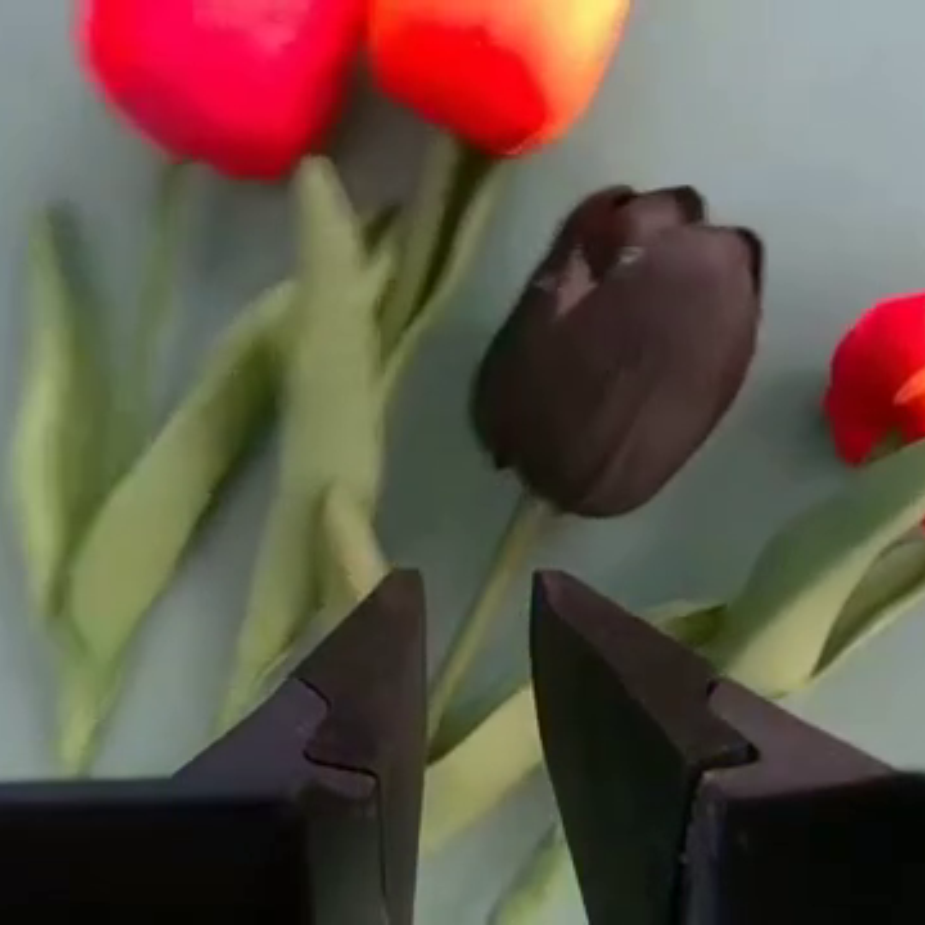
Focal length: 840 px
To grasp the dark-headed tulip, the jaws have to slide right.
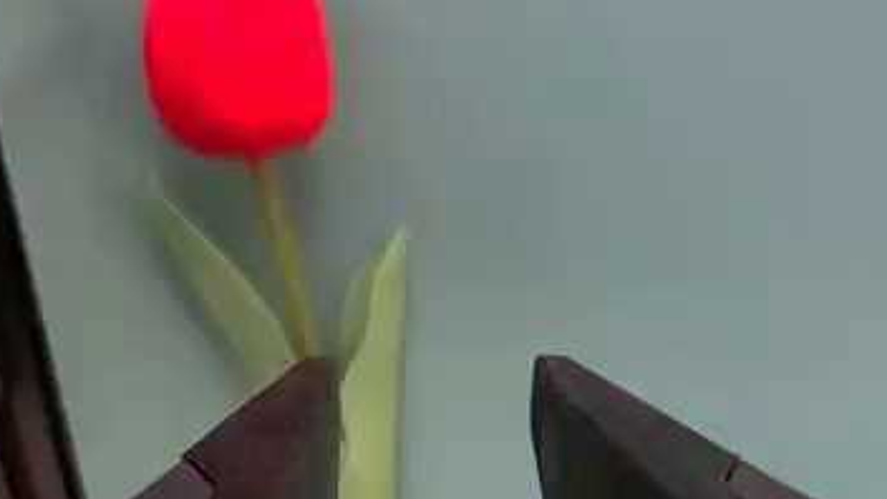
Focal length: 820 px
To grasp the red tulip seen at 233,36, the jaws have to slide left.
